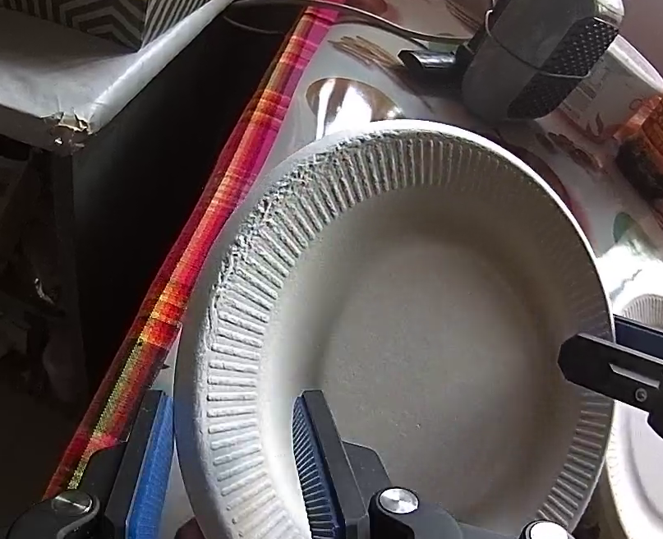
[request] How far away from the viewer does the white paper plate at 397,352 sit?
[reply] about 163 millimetres
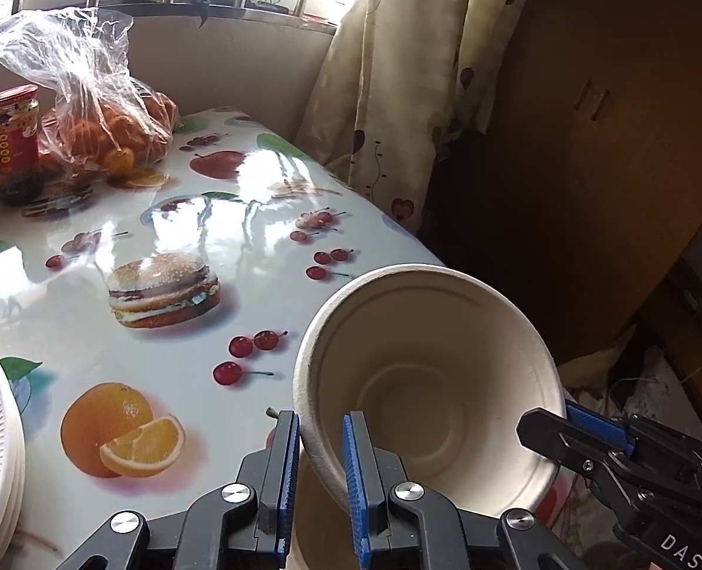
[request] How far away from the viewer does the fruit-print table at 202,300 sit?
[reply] about 271 millimetres
